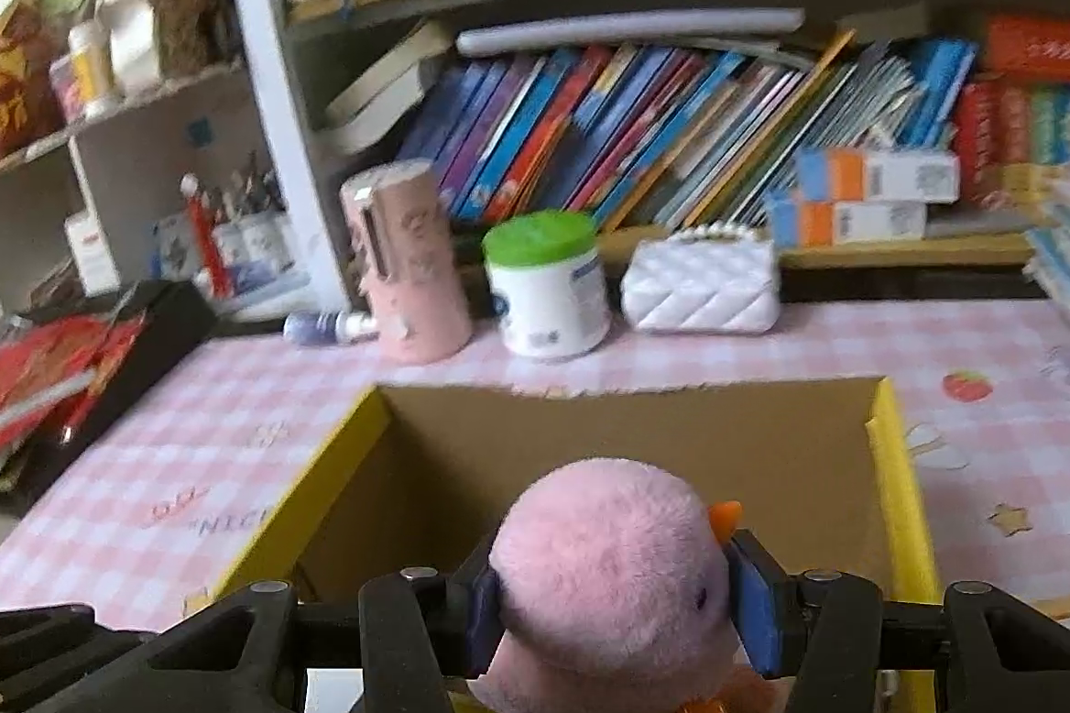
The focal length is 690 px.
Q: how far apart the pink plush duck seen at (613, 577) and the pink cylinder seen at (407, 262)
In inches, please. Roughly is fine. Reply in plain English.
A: The Euclidean distance from the pink plush duck seen at (613, 577) to the pink cylinder seen at (407, 262) measures 19 in.
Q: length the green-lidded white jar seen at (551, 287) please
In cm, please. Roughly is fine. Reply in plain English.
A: Lengthwise, the green-lidded white jar seen at (551, 287) comes in at around 13 cm.
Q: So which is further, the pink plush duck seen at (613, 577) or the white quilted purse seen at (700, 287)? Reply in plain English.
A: Of the pink plush duck seen at (613, 577) and the white quilted purse seen at (700, 287), the one sitting further away is the white quilted purse.
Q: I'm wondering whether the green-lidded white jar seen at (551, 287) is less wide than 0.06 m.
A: no
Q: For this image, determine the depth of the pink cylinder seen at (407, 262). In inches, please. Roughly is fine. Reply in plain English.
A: The depth of the pink cylinder seen at (407, 262) is 22 in.
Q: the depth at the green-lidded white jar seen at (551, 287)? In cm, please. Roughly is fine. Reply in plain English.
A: Looking through the camera, the green-lidded white jar seen at (551, 287) is about 53 cm away.
